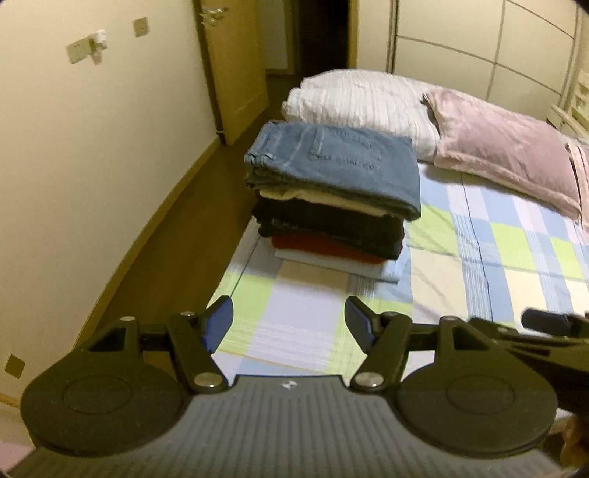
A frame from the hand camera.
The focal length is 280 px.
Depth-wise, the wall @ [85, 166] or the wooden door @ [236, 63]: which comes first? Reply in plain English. Between the wall @ [85, 166] and the wooden door @ [236, 63], the lens is nearest to the wall.
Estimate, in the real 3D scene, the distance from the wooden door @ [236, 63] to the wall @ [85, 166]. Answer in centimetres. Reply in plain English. Between the wooden door @ [236, 63] and the wall @ [85, 166], the distance is 137.3 centimeters.
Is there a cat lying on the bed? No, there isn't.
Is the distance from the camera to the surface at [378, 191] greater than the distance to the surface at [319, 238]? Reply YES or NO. NO.
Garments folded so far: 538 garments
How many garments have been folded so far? 538 garments
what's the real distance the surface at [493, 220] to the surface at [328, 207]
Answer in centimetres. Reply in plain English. The real-world distance between the surface at [493, 220] and the surface at [328, 207] is approximately 59.9 centimeters.
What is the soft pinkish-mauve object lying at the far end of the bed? It is a pillow.
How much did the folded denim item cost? The photo can't tell me what the folded denim item cost.
